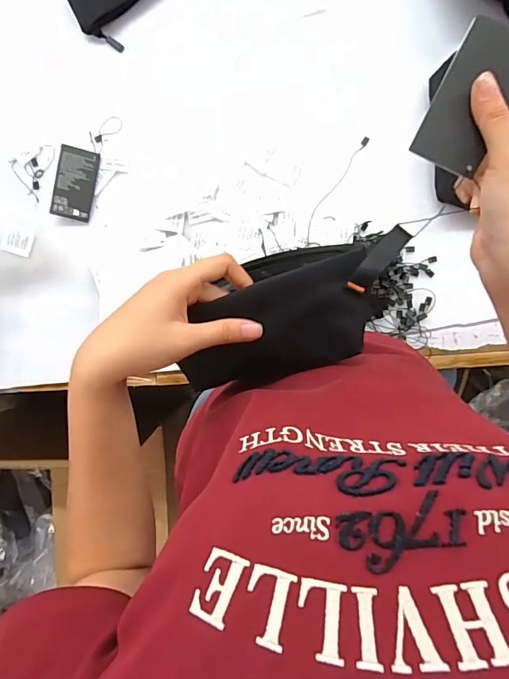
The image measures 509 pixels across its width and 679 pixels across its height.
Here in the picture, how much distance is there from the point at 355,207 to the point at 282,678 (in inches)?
19.57

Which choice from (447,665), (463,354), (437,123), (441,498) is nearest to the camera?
(447,665)

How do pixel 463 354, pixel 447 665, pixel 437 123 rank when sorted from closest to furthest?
pixel 447 665 < pixel 437 123 < pixel 463 354

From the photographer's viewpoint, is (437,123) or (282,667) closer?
(282,667)

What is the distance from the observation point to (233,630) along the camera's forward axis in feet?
0.565

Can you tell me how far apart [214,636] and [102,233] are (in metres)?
0.509

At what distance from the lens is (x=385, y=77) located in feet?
1.813

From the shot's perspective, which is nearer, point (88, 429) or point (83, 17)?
point (88, 429)

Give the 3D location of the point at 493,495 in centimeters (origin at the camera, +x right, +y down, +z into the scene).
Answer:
(10.7, 7.1, 20.1)

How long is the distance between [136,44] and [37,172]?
0.213 m

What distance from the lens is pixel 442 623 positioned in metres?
0.171

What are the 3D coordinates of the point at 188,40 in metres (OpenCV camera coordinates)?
(-0.088, -0.394, 0.566)

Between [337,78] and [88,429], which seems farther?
[337,78]

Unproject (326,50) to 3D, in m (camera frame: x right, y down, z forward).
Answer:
(0.091, -0.371, 0.559)

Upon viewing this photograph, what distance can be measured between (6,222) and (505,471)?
0.612 m

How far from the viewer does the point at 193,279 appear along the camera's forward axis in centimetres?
30.8

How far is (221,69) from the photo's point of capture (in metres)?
0.566

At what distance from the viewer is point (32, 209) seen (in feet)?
1.867

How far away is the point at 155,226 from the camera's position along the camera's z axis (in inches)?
22.07

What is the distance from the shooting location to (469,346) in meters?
0.545

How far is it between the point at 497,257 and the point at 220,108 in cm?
41.2

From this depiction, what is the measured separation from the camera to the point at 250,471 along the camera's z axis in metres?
0.225

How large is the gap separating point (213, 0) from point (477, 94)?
1.436ft
